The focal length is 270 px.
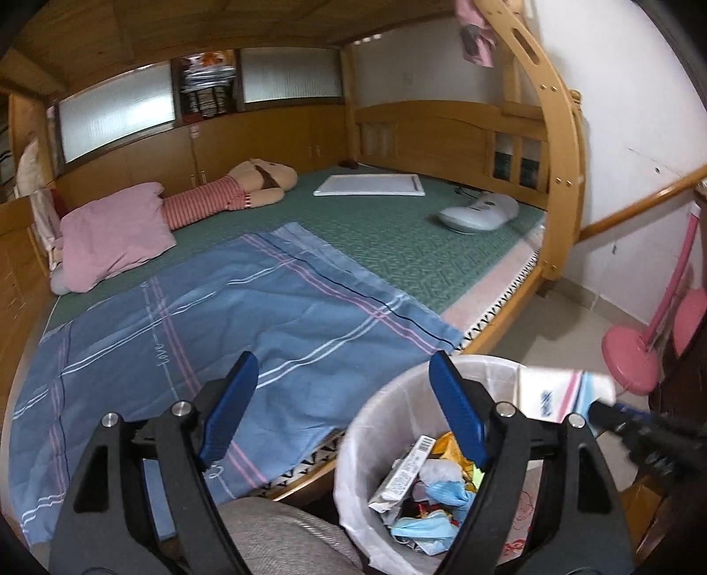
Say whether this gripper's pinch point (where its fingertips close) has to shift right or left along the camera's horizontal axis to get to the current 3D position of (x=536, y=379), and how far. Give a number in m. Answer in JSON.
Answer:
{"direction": "right", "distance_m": 0.148}

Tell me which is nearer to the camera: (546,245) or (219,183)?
(546,245)

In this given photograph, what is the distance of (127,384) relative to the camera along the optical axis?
35.6 cm

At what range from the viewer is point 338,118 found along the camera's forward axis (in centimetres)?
164.8

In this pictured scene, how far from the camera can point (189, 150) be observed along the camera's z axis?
119.1 cm

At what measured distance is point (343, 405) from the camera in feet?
1.12

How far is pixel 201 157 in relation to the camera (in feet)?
4.10

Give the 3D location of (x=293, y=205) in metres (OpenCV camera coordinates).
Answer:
(-0.208, -0.328, 1.096)

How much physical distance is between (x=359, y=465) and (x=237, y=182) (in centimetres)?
123.4

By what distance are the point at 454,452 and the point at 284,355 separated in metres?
0.30

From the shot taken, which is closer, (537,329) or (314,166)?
(537,329)

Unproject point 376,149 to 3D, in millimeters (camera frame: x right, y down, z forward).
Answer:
(223, -889, 1631)

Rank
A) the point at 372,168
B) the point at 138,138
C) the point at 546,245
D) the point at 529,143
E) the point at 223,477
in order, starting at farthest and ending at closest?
the point at 372,168 → the point at 138,138 → the point at 529,143 → the point at 546,245 → the point at 223,477

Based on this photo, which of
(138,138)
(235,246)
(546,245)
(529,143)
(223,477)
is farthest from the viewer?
(138,138)

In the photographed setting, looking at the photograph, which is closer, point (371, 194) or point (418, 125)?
point (371, 194)

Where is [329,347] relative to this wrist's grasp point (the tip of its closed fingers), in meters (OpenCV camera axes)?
(-0.021, 0.067, 0.301)

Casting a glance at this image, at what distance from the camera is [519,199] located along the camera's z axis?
996 millimetres

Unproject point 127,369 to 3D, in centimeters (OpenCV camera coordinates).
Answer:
(-42.0, 16.6, 38.5)

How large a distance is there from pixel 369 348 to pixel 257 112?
1539 millimetres

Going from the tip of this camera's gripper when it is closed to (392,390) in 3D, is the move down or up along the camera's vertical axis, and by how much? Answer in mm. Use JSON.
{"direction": "down", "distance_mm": 93}

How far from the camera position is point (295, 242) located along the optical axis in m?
0.77

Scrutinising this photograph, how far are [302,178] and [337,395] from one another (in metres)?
1.46

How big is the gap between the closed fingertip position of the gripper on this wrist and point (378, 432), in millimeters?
225

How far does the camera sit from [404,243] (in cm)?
73.6

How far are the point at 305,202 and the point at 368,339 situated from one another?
0.84 metres

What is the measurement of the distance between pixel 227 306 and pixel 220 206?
762 mm

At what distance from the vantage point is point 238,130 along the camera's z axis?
51.54 inches
